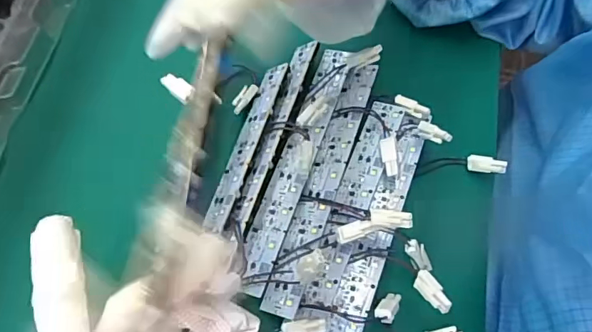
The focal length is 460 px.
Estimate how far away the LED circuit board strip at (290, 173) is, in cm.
31.8
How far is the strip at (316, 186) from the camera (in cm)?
31.1
